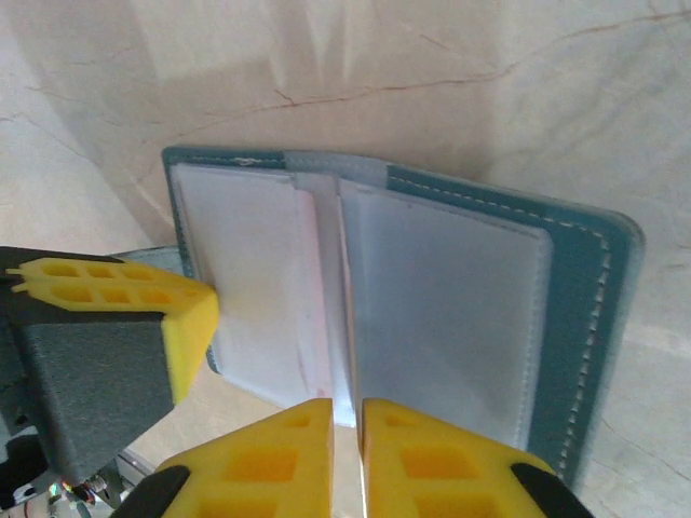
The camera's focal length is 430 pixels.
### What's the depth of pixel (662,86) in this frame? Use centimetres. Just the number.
8.1

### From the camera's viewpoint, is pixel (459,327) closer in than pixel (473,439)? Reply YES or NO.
NO.

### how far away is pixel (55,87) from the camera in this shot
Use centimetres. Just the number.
18.4

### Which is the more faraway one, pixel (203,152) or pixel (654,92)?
pixel (203,152)

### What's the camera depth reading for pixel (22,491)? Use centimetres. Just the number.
12.2

